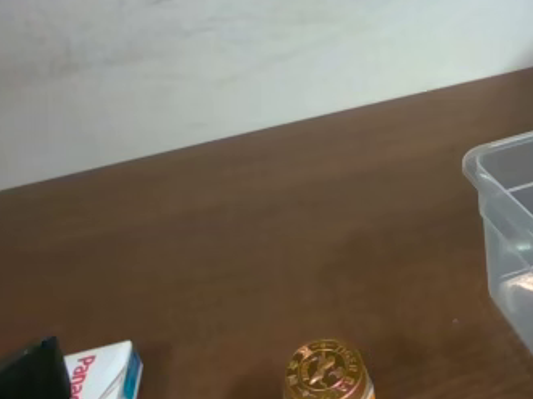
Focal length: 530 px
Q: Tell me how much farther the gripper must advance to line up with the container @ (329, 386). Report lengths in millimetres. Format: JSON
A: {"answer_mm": 99}
